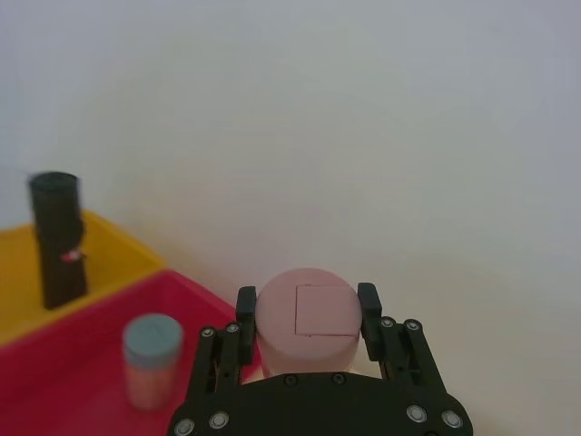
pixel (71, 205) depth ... 14.3in
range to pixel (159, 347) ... 12.3in
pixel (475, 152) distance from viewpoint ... 11.4in
